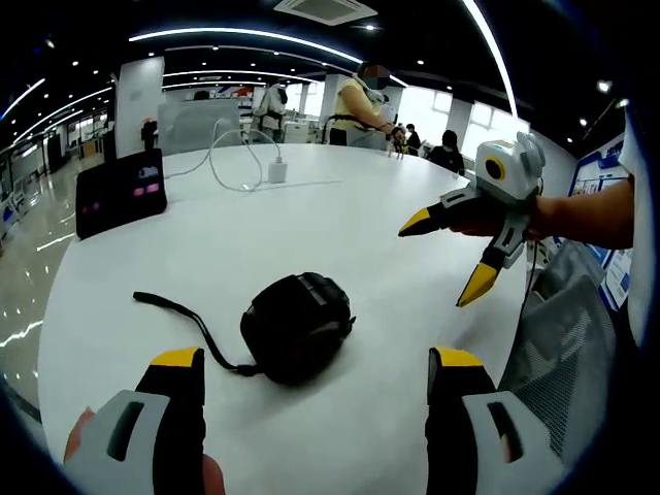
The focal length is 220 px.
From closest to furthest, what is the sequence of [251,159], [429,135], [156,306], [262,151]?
[156,306]
[251,159]
[262,151]
[429,135]

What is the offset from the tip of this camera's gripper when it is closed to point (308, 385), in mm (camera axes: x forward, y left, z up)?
(53, 17, -64)

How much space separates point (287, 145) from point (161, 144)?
67.0 centimetres

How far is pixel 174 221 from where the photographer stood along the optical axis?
33.8 cm

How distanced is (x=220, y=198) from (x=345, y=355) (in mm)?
407

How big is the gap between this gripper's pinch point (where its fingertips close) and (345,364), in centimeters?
9.5

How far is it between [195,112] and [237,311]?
1.13 metres

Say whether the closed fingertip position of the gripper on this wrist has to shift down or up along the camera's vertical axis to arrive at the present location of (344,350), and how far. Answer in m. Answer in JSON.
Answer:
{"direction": "down", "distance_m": 0.044}

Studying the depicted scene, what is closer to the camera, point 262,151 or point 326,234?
point 326,234

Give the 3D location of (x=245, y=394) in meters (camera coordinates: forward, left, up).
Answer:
(0.150, 0.067, -0.126)

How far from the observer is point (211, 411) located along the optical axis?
0.13 meters

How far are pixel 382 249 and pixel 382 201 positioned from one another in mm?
239

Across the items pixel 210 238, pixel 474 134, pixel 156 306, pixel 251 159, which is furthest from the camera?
pixel 474 134

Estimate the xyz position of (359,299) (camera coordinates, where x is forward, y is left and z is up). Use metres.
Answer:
(0.265, -0.045, -0.063)

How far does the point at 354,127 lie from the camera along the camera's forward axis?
1.37 meters

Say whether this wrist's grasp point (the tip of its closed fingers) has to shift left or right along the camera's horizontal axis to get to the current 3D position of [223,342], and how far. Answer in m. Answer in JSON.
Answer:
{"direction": "left", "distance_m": 0.103}

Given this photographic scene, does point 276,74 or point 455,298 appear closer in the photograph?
point 455,298

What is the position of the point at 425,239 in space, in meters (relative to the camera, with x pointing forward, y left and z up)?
(0.428, -0.218, 0.020)

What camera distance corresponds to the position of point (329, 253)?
333mm

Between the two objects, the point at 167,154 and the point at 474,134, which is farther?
the point at 474,134

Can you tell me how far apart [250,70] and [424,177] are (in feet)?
20.79

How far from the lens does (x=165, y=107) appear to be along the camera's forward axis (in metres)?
0.68

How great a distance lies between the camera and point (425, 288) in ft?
0.98

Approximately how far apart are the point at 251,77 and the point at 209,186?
6790 millimetres

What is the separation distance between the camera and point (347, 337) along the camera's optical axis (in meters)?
0.22

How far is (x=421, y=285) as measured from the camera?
0.995 feet

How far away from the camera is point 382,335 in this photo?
0.22m
